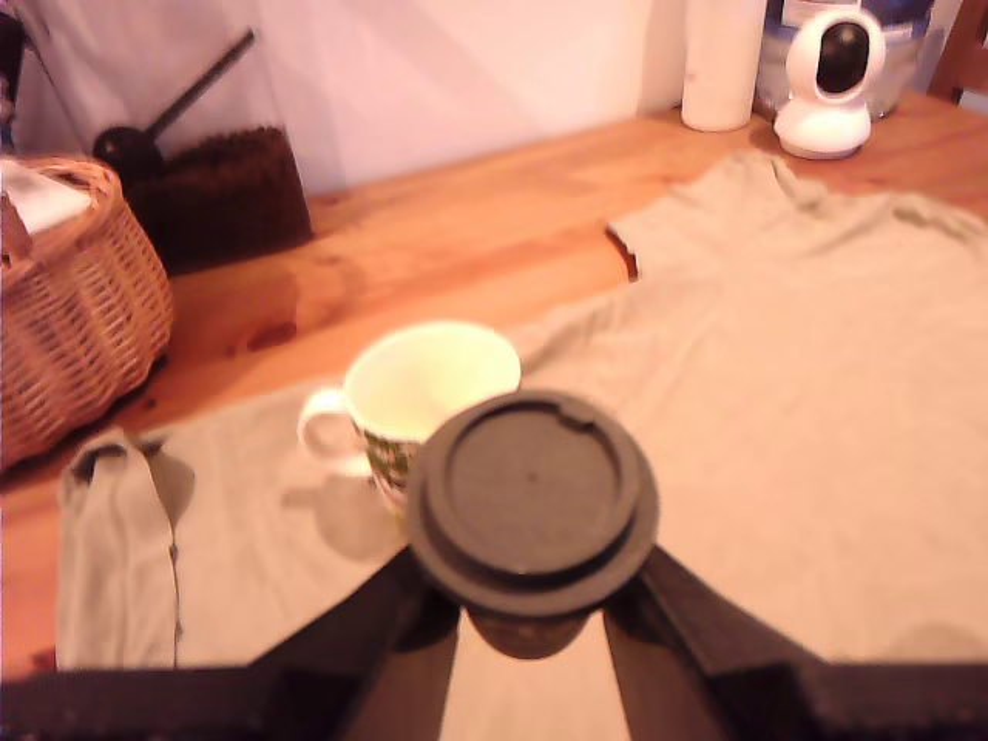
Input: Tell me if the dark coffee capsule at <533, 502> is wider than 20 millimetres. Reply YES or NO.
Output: YES
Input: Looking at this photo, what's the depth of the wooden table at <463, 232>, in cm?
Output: Looking through the camera, the wooden table at <463, 232> is about 59.3 centimetres away.
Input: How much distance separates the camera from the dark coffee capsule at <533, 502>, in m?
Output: The estimated depth of the dark coffee capsule at <533, 502> from the camera is 0.095 metres.
